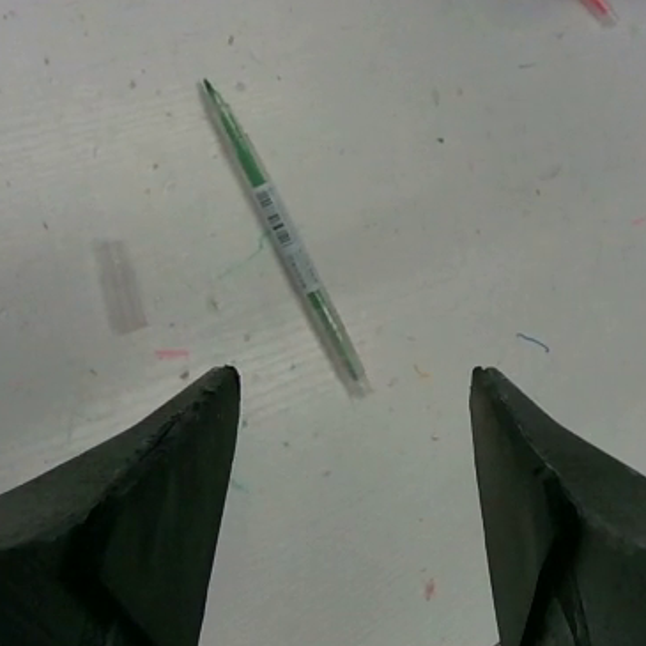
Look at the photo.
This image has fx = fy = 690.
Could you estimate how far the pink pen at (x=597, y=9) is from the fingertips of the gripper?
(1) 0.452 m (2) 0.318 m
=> (2)
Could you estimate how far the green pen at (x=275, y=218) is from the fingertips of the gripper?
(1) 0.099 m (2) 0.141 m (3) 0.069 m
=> (2)
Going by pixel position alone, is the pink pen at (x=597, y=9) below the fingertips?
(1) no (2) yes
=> (1)
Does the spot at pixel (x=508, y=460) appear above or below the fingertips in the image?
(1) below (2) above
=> (1)
